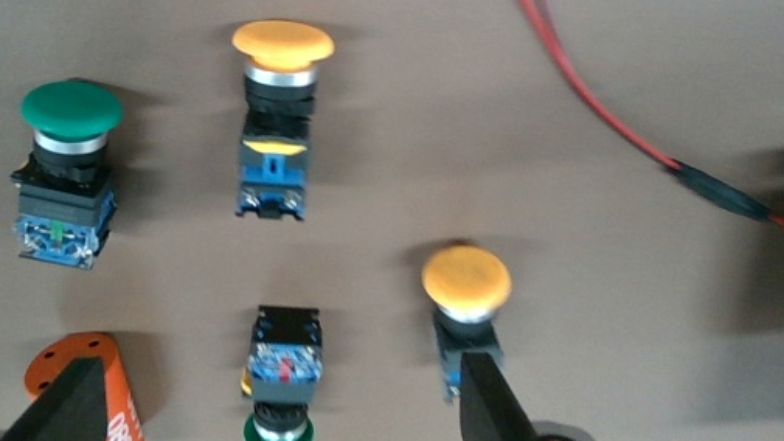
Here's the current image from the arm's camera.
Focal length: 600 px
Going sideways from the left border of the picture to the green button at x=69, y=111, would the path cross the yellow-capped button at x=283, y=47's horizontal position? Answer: no
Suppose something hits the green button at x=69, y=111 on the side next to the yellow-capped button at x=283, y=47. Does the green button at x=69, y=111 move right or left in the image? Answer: left
